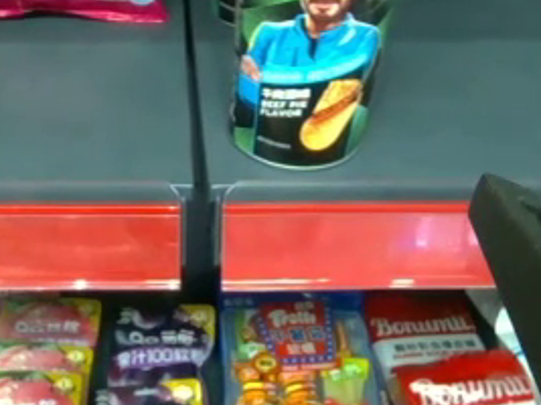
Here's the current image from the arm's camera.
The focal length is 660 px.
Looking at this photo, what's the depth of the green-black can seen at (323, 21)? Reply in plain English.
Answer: The distance between the lens and the green-black can seen at (323, 21) is 263 mm.
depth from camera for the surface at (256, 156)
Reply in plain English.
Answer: The surface at (256, 156) lies at roughly 310 mm from the camera.
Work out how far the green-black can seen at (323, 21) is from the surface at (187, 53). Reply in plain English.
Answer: The surface at (187, 53) lies at a distance from the green-black can seen at (323, 21) of about 146 mm.
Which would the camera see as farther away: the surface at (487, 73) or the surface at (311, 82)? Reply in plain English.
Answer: Ranking the surface at (487, 73) and the surface at (311, 82) by depth, the farther comes out as the surface at (487, 73).
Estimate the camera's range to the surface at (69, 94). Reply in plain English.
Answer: The distance between the lens and the surface at (69, 94) is 340 mm.
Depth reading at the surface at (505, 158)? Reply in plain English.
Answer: The camera depth at the surface at (505, 158) is 331 mm.
